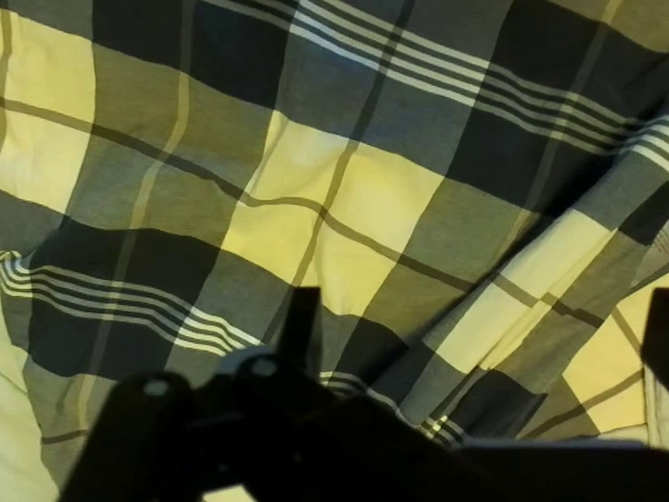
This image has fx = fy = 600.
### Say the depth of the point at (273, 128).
About 0.481 meters.

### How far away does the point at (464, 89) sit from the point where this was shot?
About 0.479 meters.

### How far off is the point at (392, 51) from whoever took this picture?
About 0.471 meters.

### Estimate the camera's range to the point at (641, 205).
About 0.472 meters.

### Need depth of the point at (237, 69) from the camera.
About 0.467 meters.

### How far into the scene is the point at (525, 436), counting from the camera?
About 0.635 meters.

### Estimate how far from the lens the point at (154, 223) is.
About 0.540 meters.

